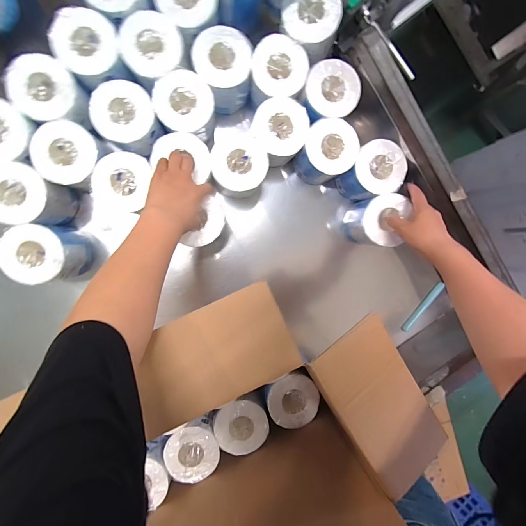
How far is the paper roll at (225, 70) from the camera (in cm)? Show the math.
Opposite edges: (221, 25), (221, 114)
Actual size ≈ 16.1 cm
Size in the image = 114 − 25 = 89 px
Focal length ≈ 300 px
Distance from the camera = focal length × actual size / size in the image = 300 × 16.1 / 89 = 54.3 cm
